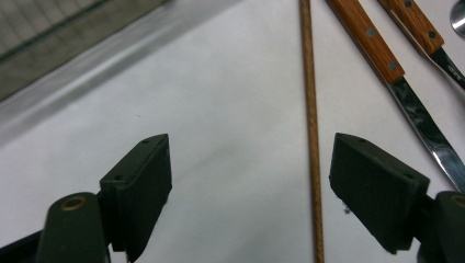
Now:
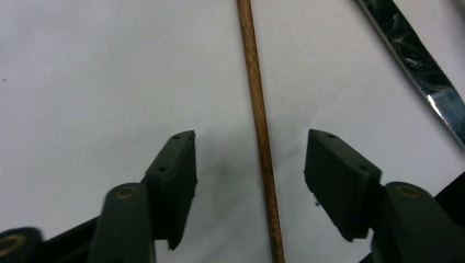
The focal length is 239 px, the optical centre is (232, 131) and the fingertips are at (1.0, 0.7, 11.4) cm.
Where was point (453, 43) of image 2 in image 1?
[456, 123]
